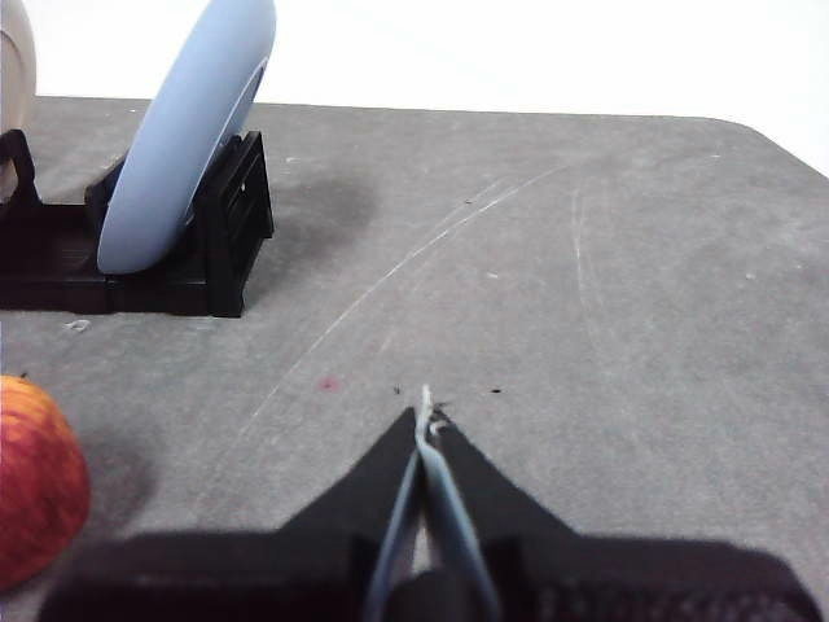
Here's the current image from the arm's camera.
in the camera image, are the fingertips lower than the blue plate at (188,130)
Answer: yes
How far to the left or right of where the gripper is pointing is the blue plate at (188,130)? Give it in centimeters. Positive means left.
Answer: 10.8
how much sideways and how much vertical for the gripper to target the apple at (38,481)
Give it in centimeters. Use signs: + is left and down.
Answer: 13.1, 5.4
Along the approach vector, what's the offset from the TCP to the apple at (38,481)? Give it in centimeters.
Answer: 4.9
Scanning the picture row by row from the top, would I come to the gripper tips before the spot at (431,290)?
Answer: no
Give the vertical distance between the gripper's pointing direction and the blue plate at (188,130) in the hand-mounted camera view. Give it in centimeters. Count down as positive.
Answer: -5.2
